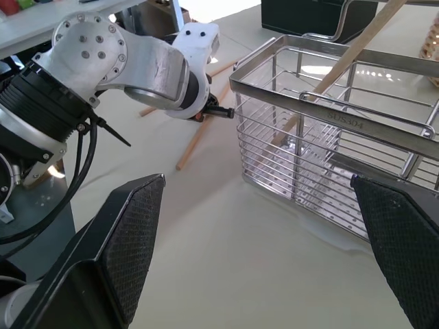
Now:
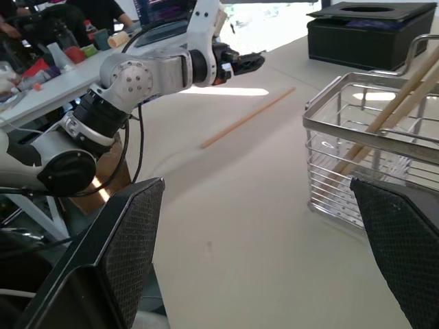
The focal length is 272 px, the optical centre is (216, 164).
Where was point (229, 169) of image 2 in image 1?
[167, 139]
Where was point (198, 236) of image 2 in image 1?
hidden
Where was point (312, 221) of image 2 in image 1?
[245, 193]
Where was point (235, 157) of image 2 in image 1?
[175, 126]
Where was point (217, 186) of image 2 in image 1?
[153, 156]
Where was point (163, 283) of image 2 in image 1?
hidden
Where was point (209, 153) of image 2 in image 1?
[148, 121]
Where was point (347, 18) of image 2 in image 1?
out of view
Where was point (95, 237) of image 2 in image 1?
on the gripper
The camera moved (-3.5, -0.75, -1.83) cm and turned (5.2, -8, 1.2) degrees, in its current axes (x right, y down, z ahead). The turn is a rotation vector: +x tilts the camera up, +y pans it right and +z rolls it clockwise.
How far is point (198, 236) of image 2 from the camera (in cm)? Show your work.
In image 1: hidden, so can't triangulate
Depth ≈ 33.8 cm
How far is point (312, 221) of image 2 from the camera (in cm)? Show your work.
In image 1: (245, 193)
Lens distortion: small
With the camera's turn undone = (245, 193) rotated by (-5.2, 8, -1.2) degrees = (286, 218)
Parallax in x = 286 - 312 = -26 px
Pixels from centre = 286 - 216 = 70 px
Depth = (focal length × move right - pixels from centre × move ahead) / parallax = (272 × (-3.5) - 70 × (-1.83)) / (-26) = (-952 - (-128.1)) / (-26) = -823.9 / (-26) = 31.7 cm
